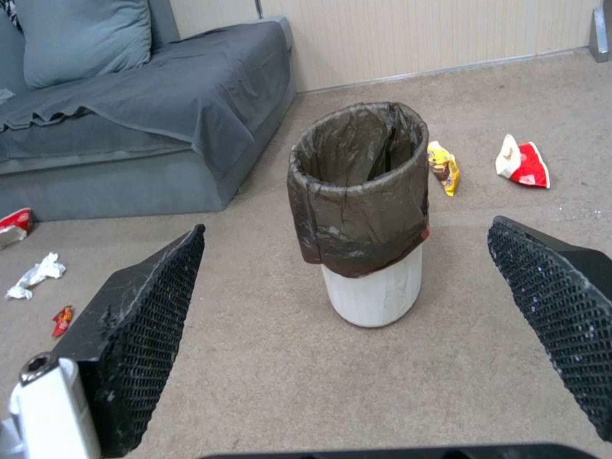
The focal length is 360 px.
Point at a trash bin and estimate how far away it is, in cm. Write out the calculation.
Location: (364, 213)
Edge pixels: (292, 214), (427, 214)
Apparent size = 427 - 292 = 135 px
Real size: about 22.7 cm
Depth = focal length * real size / apparent size = 360 * 22.7 / 135 = 60.5 cm
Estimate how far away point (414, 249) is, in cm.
63.6
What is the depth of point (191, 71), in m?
1.178
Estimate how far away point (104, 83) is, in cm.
130.5
